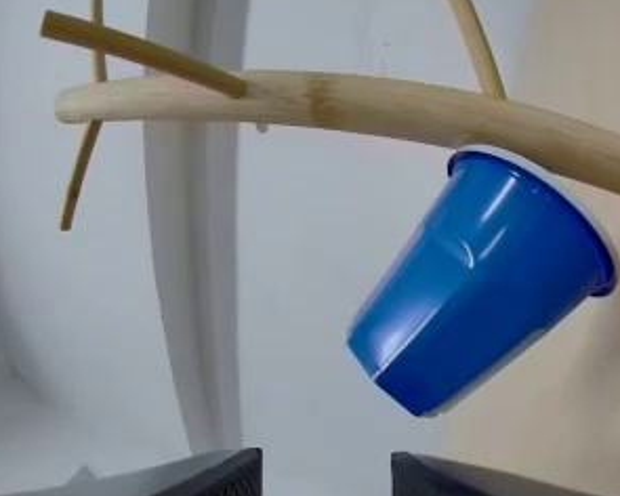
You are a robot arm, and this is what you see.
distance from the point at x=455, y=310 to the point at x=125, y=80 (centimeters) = 17
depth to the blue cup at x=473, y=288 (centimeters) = 7
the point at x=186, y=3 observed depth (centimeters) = 62
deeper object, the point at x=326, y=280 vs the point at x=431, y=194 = point at x=326, y=280
